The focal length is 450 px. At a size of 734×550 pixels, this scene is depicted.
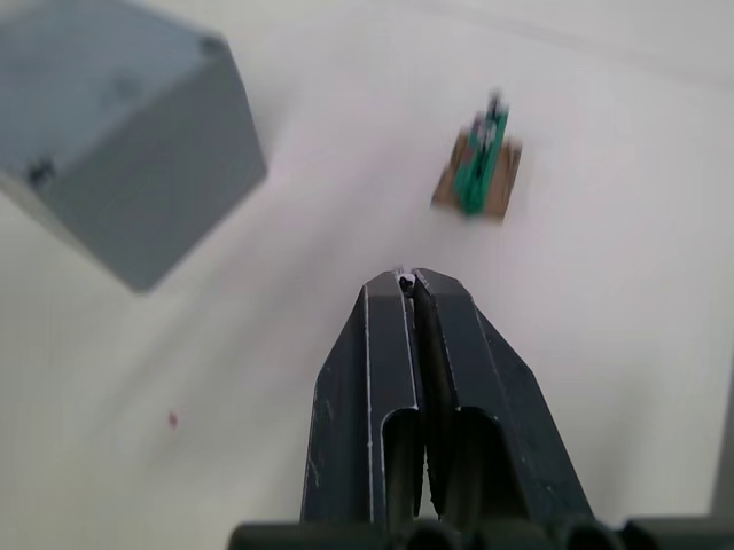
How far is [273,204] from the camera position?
17.0 centimetres

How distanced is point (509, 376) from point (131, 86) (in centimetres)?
12.5

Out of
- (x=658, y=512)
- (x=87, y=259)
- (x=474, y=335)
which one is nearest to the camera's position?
(x=474, y=335)

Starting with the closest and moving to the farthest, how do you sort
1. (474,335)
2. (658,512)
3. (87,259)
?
(474,335) < (658,512) < (87,259)

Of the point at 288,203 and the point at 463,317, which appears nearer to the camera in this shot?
the point at 463,317

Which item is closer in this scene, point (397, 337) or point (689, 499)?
point (397, 337)

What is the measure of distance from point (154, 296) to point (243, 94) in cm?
7.3

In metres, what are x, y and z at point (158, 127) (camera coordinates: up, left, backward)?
(0.039, 0.058, -0.122)

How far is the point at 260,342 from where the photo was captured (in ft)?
0.46

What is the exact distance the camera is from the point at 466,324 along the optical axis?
70 mm

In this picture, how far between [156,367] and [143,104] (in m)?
0.08

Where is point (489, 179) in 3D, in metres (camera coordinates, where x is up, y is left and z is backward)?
(0.033, -0.042, -0.162)

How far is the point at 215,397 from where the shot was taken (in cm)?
13.1

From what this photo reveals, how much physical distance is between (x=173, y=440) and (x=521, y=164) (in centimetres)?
15.1

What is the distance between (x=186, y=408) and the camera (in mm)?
129

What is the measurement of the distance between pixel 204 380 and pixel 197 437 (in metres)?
0.02

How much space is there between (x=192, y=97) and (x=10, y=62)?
0.06 m

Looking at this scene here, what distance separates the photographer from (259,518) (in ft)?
0.37

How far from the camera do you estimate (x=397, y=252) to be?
0.509ft

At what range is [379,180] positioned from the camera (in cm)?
17.3

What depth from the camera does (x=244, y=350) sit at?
138mm

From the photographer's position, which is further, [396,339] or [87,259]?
[87,259]

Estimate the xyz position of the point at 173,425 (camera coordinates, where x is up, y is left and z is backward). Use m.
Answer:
(-0.043, 0.056, -0.126)
